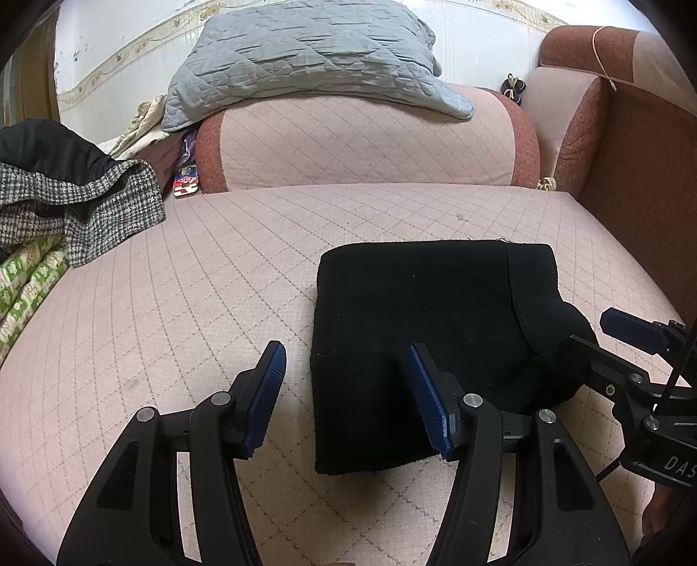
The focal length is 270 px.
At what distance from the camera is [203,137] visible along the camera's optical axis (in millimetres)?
470

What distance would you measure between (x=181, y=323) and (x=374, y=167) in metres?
0.43

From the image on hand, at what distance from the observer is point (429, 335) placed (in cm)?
15.2

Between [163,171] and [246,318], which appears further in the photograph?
[163,171]

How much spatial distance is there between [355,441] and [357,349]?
5.1cm

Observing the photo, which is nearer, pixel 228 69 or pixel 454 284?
pixel 454 284

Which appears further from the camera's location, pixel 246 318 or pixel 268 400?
pixel 246 318

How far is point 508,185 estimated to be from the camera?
47.8 cm

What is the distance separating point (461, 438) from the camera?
0.209 ft

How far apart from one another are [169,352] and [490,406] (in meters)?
0.24

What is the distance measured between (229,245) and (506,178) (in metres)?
0.55

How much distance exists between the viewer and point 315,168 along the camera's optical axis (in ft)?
1.60

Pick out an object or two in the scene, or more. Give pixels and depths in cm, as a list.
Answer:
- pink quilted sofa seat [196,270]: 28.6 cm

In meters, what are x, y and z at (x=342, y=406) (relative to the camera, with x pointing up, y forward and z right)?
(-0.061, 0.126, -0.001)

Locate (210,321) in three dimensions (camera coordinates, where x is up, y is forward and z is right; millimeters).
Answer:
(-34, 226, -125)

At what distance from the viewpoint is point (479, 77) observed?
54.6 centimetres

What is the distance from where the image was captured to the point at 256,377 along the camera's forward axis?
90mm

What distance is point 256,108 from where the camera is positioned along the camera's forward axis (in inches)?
17.59
